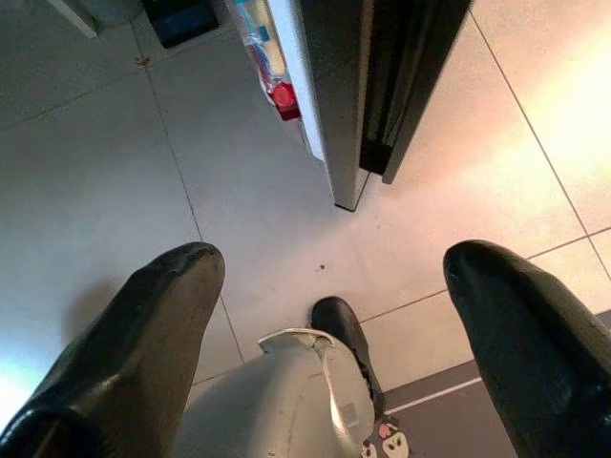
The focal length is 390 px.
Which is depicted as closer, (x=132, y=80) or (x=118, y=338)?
(x=118, y=338)

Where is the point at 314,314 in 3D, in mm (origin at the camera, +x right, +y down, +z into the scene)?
(11, 149, 624)

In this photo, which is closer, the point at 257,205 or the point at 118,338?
the point at 118,338

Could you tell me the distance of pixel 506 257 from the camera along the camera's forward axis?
0.275ft

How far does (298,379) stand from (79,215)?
65.3 cm

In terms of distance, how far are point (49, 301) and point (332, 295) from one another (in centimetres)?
50.6

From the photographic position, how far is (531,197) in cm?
61.9

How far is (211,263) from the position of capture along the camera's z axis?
9.7 cm

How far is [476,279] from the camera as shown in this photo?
0.087 m

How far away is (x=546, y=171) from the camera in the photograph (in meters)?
0.621

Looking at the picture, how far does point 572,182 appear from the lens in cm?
61.6

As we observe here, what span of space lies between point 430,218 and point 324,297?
214 mm

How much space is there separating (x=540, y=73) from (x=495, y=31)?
0.104 m

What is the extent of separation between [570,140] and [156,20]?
0.734 metres

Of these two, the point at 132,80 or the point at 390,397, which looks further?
the point at 132,80

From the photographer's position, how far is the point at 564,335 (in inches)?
2.45

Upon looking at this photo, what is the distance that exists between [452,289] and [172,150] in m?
0.672

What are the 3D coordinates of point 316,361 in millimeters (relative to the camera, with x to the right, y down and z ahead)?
(5, 87, 241)

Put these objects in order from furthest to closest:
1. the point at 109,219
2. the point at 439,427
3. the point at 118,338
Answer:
1. the point at 109,219
2. the point at 439,427
3. the point at 118,338

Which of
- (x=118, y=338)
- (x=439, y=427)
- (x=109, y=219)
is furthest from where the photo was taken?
(x=109, y=219)

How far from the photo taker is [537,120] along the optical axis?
0.633 m

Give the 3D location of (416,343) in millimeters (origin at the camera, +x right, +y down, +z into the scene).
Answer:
(171, 191, 610)

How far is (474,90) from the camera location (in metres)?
0.649
